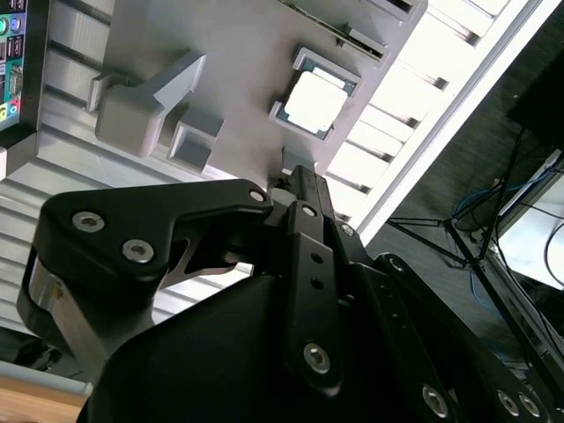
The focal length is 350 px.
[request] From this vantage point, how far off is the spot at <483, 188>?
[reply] 130.9 cm.
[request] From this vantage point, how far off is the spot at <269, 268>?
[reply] 10.5 cm.
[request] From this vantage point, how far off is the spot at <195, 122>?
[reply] 28.9 cm.
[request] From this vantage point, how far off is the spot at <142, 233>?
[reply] 7.8 cm.
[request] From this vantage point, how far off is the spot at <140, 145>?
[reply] 18.2 cm.
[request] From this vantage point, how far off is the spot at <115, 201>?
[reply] 8.3 cm.
